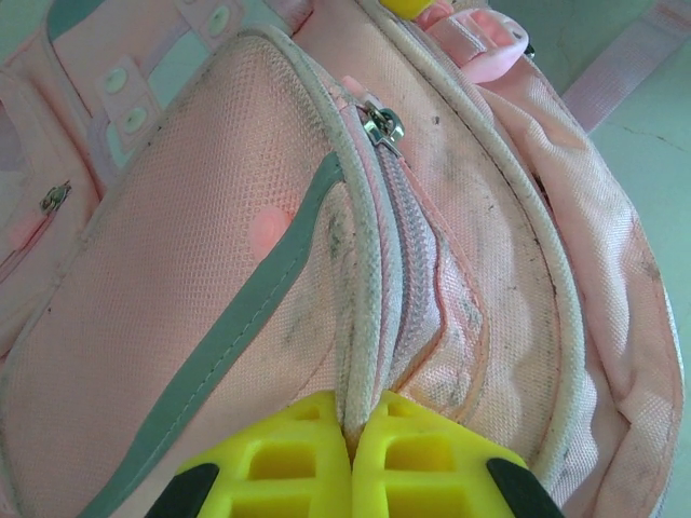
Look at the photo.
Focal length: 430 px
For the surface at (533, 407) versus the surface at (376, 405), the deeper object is the surface at (533, 407).
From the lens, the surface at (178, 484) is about 5.8 cm away.
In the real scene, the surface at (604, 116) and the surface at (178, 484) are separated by 25.8 cm, point to point.
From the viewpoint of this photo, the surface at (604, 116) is 22.8 cm away.
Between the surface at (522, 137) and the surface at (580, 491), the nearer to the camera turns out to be the surface at (580, 491).
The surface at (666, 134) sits 21.9 cm from the camera.
